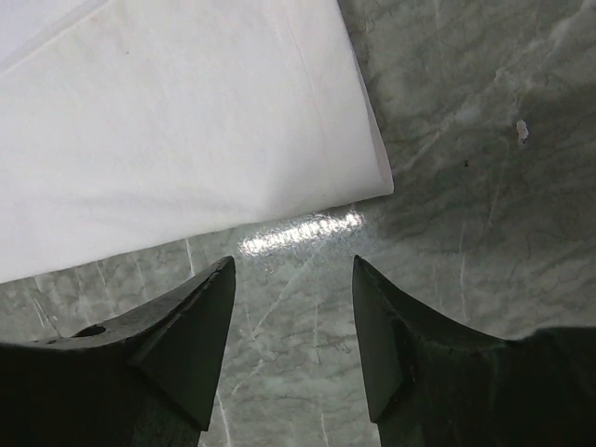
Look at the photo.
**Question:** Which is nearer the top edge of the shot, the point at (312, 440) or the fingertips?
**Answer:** the fingertips

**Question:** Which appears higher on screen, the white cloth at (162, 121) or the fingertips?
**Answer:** the white cloth at (162, 121)

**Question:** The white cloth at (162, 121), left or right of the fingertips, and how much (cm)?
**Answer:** 6.5 cm left

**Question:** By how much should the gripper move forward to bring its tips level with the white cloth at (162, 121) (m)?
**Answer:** 0.069 m

